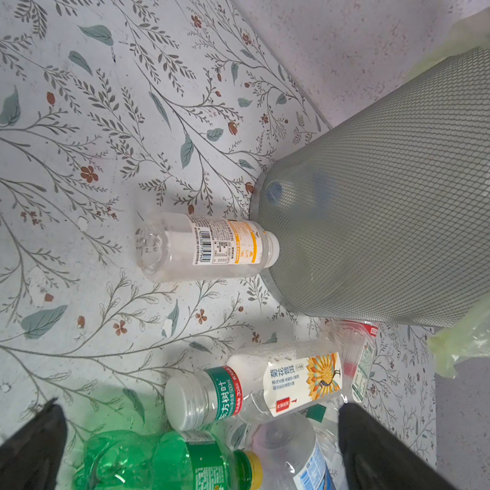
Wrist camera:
If a divider were set up midway between the sunflower-label bottle @ x=271, y=380 and the white-labelled bottle @ x=188, y=248, which compartment would the sunflower-label bottle @ x=271, y=380 end up in, from the camera's view: right or left?
Options: left | right
Answer:
right
If the robot grabbed the white-labelled bottle @ x=188, y=248 when it meant to grab the sunflower-label bottle @ x=271, y=380, did it err to the right or left?
Options: right | left
Answer:
left
